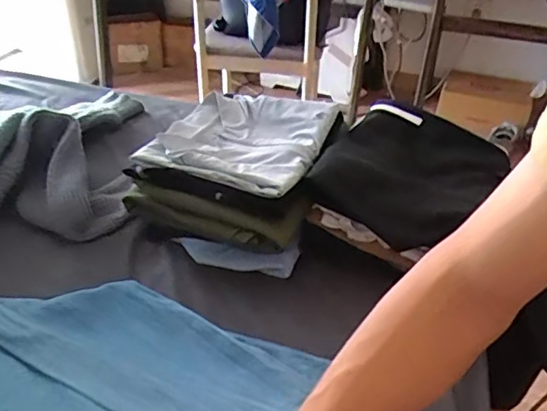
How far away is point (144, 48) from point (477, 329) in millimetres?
2468

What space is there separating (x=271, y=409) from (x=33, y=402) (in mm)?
268

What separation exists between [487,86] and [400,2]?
52.8cm

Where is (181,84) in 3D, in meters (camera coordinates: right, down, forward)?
(-0.413, -0.542, 2.450)

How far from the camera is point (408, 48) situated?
6.689 ft

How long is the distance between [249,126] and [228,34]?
0.897 meters

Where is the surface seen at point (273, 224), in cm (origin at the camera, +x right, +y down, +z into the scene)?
(0.0, 2.6, 73.3)

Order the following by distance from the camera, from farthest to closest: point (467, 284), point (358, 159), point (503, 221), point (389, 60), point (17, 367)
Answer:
1. point (389, 60)
2. point (358, 159)
3. point (17, 367)
4. point (467, 284)
5. point (503, 221)

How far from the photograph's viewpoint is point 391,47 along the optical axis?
1.973 metres

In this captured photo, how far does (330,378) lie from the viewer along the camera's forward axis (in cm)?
45.6

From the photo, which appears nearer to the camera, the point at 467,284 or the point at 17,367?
the point at 467,284

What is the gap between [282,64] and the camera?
5.031 feet

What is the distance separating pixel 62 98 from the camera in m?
1.311

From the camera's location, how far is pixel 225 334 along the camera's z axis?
0.682m

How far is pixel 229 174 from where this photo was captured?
74.6cm

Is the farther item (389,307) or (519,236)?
(389,307)

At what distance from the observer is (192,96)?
98.48 inches

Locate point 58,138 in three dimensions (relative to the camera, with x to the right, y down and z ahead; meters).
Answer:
(-0.345, -0.108, 0.880)

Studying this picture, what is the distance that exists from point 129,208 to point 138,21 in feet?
6.582

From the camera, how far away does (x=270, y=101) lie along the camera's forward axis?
0.892 m

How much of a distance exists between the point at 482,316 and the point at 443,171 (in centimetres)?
41.8

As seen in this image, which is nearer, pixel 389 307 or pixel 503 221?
pixel 503 221

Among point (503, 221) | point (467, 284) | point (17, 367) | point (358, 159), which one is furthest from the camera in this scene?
point (358, 159)
